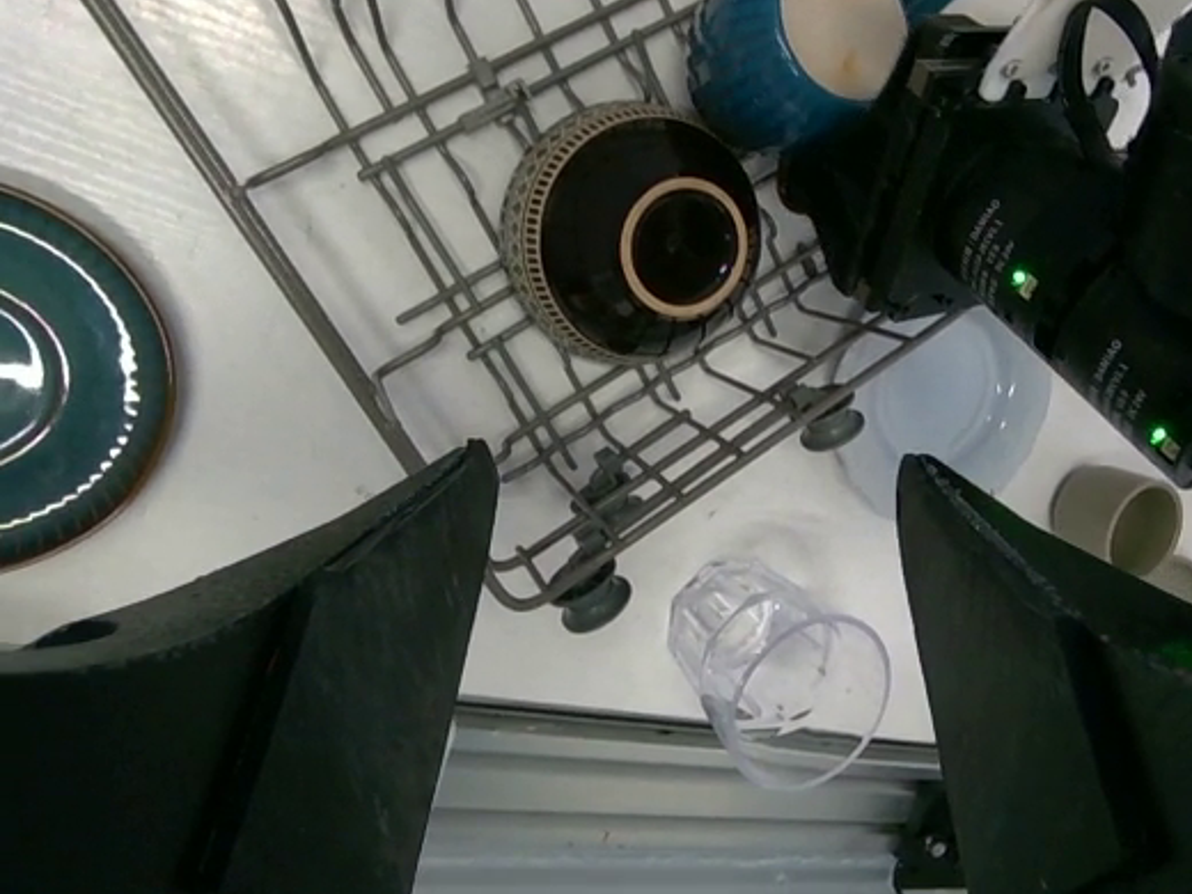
### If the image is split into two equal columns numbered 0 and 1 from the right, which holds the beige cup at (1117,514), column 1 or column 0?
column 0

### Pushing it toward the image centre, which direction does the beige cup go: left or right?
left

